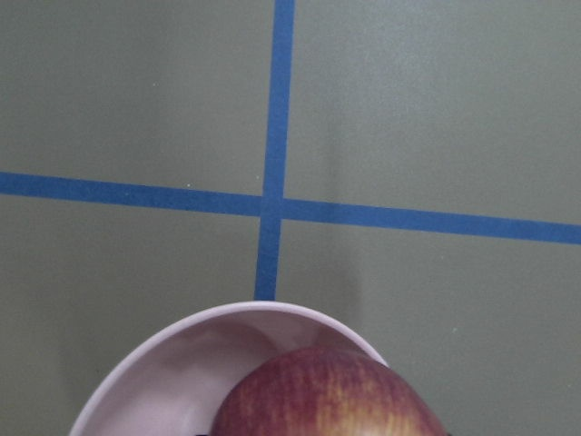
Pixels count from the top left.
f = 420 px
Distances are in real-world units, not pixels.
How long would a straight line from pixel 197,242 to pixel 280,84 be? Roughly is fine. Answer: Roughly 9 centimetres
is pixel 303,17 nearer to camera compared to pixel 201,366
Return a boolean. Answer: False
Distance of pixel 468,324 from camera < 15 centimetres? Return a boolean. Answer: False
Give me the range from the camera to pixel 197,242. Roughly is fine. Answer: Roughly 20 centimetres
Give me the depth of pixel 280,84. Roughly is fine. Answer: Roughly 21 centimetres
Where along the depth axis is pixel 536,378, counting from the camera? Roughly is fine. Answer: Roughly 21 centimetres
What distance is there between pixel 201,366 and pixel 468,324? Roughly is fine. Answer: Roughly 13 centimetres
